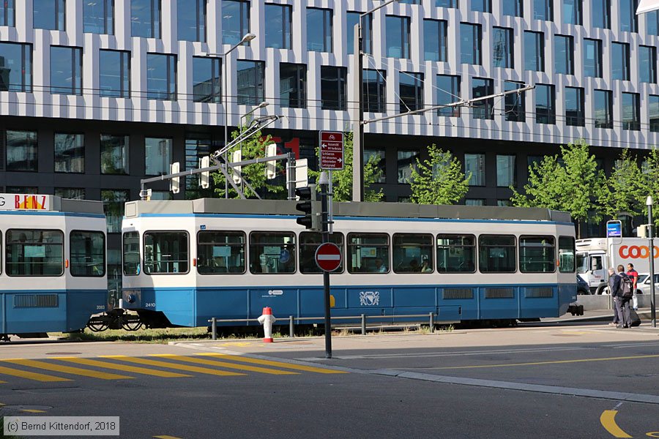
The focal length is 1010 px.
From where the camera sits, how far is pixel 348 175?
47656 millimetres

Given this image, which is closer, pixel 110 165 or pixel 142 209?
pixel 142 209

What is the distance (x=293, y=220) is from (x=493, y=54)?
115 feet

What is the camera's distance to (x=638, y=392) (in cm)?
1351

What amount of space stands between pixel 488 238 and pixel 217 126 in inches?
993

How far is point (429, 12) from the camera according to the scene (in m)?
55.6

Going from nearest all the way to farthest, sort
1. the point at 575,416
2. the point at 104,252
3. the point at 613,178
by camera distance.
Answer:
1. the point at 575,416
2. the point at 104,252
3. the point at 613,178

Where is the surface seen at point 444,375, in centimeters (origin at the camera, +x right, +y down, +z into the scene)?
(182, 246, 1588)

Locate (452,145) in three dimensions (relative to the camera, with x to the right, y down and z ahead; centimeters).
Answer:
(702, -425, 5769)

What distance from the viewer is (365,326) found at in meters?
25.4

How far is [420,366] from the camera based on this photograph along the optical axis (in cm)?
1747

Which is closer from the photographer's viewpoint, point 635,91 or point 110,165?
point 110,165

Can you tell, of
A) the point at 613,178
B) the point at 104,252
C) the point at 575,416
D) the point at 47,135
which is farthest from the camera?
the point at 613,178

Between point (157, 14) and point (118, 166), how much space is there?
7.71 metres

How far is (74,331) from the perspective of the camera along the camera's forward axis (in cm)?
2358

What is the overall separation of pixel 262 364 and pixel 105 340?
25.5ft

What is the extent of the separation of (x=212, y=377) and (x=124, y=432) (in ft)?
19.2

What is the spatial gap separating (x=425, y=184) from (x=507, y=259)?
25445mm

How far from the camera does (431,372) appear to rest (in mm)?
16500

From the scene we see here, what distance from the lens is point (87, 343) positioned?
76.2 feet

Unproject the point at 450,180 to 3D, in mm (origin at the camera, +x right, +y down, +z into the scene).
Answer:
(6350, -2053, 52844)

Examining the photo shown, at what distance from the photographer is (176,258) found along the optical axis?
24.2m

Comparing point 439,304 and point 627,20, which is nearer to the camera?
point 439,304
